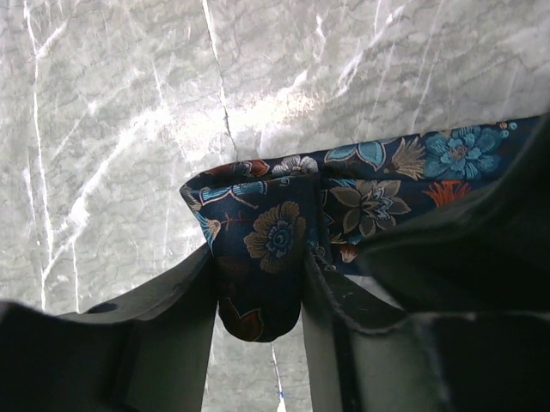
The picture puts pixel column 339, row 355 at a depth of 66 millimetres.
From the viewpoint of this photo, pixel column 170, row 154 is 190 millimetres away.
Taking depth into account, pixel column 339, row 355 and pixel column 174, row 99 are 159 millimetres apart.
